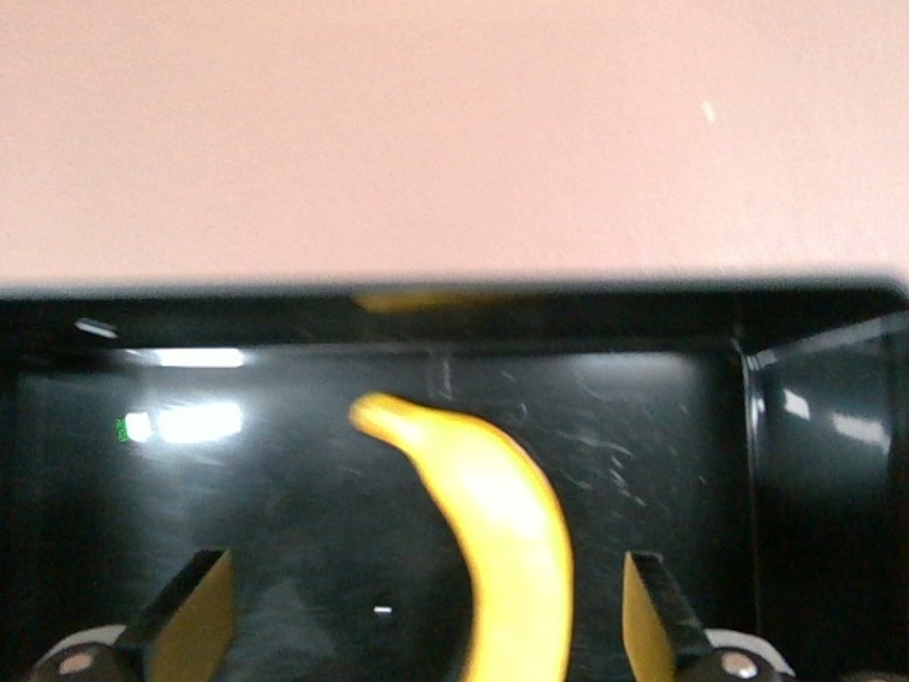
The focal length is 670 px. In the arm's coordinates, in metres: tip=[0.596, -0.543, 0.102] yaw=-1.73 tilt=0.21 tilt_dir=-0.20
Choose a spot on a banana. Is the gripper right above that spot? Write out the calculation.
Banana: at (509, 545)
Where the gripper would land: (444, 523)
Gap right in the picture ≈ 0.024 m
Gap up in the picture ≈ -0.002 m
Picture right, in the arm's axes = (cos(yaw), sin(yaw)) = (cos(-1.73), sin(-1.73)) = (-0.159, -0.987)
Picture up, in the arm's axes = (-sin(yaw), cos(yaw)) = (0.987, -0.159)
Move = gap right × picture right + gap up × picture up = 0.024 × (-0.159, -0.987) + (-0.002) × (0.987, -0.159) = (-0.006, -0.023) m
Goal = tip + move = (0.596, -0.543) + (-0.006, -0.023) = (0.590, -0.566) m
Length of the move = √((-0.006)² + (-0.023)²) = 0.024 m
Lined up (within 0.02 m)? 0.024 ≥ 0.02, so no
